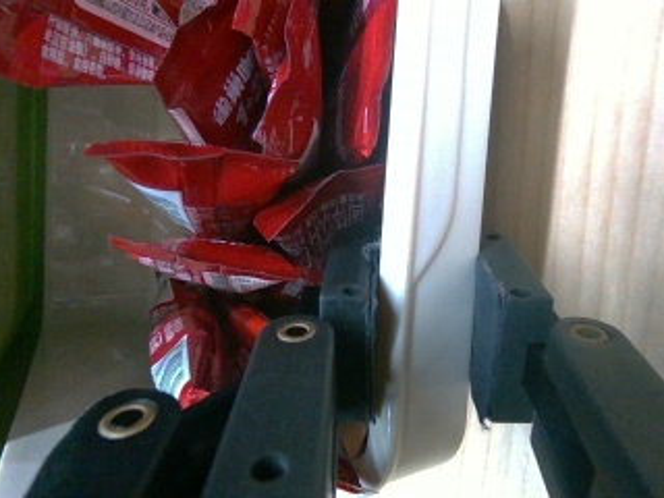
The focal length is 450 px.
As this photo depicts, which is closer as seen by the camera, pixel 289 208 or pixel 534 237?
pixel 289 208

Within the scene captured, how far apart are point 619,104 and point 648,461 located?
0.295 feet

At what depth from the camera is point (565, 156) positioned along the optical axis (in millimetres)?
116

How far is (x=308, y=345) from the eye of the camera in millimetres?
70

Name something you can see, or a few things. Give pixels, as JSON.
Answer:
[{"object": "red-packet", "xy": [214, 175]}]

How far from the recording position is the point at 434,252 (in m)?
0.080

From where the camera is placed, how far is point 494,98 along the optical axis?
138 mm

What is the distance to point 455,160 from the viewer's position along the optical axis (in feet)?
0.266

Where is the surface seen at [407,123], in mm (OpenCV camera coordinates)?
(13, -22, 78)

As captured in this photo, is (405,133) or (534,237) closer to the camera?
(405,133)

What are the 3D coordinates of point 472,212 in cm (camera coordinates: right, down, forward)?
(2.7, -0.7, 8.3)

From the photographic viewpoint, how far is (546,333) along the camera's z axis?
7.1 centimetres

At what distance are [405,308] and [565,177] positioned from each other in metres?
0.068

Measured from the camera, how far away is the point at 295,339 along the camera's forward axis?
72 mm

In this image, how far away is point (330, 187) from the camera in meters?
0.095

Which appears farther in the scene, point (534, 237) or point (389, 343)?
point (534, 237)

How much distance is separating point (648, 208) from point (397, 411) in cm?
7.4
